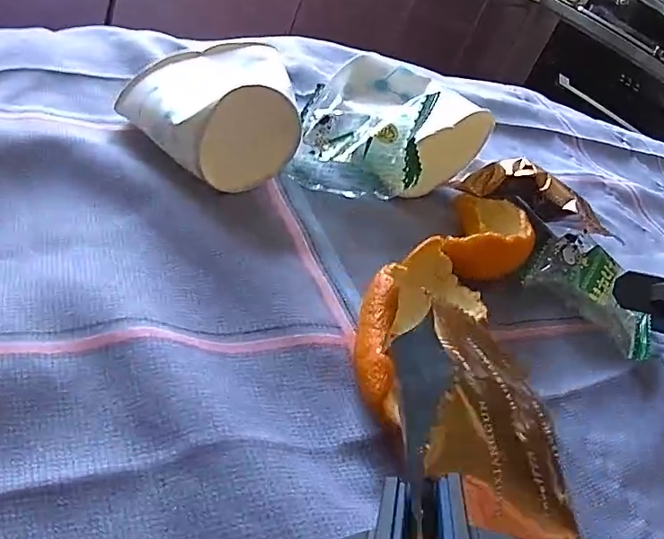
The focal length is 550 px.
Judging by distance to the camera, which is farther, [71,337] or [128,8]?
[128,8]

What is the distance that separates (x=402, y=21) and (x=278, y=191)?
3.135ft

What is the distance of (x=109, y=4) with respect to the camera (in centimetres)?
57.2

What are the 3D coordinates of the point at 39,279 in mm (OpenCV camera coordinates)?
(-105, 0, 178)

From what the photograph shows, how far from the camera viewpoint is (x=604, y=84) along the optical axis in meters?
1.462

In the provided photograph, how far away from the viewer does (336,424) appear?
17.2 cm

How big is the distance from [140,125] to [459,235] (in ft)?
0.570

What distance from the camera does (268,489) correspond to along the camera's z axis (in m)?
0.143

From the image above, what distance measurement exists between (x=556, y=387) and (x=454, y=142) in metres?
0.144

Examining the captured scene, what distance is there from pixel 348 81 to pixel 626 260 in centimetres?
22.0

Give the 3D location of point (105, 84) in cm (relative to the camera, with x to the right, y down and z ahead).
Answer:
(-13.4, -11.0, 29.3)

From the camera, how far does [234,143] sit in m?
0.238

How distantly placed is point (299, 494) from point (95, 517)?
0.058m

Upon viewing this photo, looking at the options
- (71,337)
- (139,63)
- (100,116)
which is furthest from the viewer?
(139,63)

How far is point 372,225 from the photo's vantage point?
0.883 ft

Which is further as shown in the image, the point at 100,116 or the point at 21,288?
the point at 100,116

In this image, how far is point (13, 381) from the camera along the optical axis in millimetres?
145

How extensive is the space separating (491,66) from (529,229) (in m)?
1.481

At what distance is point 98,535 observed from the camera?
12.1cm

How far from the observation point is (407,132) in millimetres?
267

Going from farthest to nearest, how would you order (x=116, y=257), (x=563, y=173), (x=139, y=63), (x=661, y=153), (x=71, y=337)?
(x=661, y=153)
(x=563, y=173)
(x=139, y=63)
(x=116, y=257)
(x=71, y=337)

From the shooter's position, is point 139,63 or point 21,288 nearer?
point 21,288

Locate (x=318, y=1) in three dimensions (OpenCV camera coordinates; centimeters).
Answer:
(-3.7, -44.7, 84.7)
